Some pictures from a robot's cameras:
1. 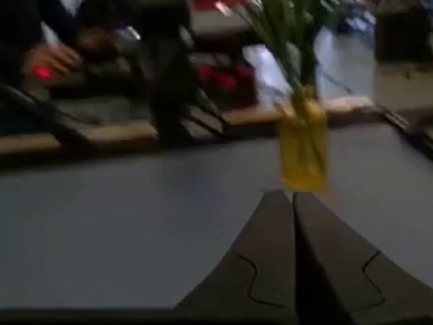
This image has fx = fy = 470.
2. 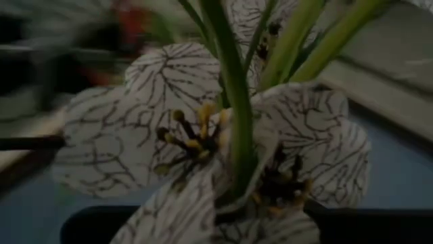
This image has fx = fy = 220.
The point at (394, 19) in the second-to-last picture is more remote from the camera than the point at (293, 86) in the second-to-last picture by 415.3 centimeters.
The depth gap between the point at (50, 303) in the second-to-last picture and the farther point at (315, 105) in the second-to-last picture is 13.6 centimeters.
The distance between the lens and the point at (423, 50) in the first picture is 476.0 centimeters.
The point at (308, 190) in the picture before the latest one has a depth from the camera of 59.7 centimeters.
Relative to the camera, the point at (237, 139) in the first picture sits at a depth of 79.2 centimeters.
